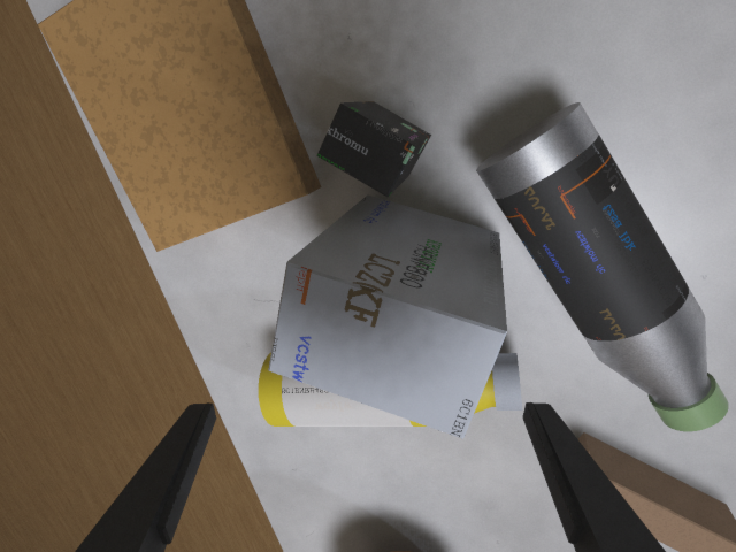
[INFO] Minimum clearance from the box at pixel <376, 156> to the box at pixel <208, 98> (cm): 2.6
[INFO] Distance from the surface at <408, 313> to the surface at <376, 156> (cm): 7.3
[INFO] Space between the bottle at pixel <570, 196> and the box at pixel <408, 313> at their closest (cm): 0.9
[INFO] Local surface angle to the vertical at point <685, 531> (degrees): 90
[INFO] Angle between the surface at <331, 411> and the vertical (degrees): 87
